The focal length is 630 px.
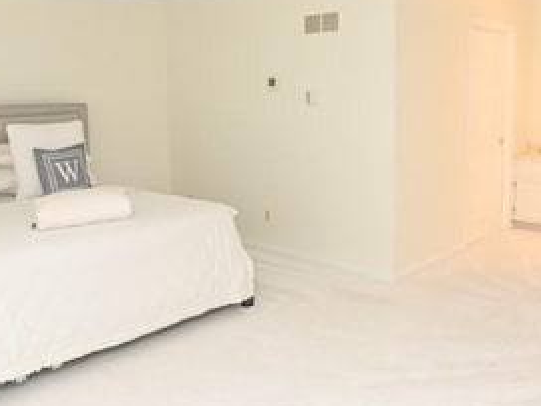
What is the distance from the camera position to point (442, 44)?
4719mm

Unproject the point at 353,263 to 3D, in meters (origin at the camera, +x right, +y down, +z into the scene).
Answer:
(0.62, 0.45, 4.73)

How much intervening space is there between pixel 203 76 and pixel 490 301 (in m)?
3.08

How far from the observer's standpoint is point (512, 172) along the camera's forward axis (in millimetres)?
5941

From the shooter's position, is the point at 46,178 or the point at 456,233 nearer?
the point at 46,178

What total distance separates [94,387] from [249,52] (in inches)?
121

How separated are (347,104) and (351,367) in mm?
2061

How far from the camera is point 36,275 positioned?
301 cm

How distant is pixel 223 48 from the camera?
5344mm

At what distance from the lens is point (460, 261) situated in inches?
198

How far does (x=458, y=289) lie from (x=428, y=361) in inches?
48.5

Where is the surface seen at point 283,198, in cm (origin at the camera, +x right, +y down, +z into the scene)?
(10, -5, 515)

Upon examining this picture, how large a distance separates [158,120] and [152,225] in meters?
2.65

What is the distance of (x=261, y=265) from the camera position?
501cm

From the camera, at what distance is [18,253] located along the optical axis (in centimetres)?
300

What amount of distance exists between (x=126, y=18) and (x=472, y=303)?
379cm

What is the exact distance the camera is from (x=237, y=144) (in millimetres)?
5439

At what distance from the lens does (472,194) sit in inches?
214

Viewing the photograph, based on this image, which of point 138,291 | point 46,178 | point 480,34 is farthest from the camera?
point 480,34

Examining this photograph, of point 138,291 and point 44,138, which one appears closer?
point 138,291

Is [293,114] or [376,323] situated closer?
[376,323]

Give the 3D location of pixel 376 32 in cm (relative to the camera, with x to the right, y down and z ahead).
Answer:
(73, -118, 427)

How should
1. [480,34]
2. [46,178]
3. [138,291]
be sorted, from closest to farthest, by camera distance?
[138,291] → [46,178] → [480,34]
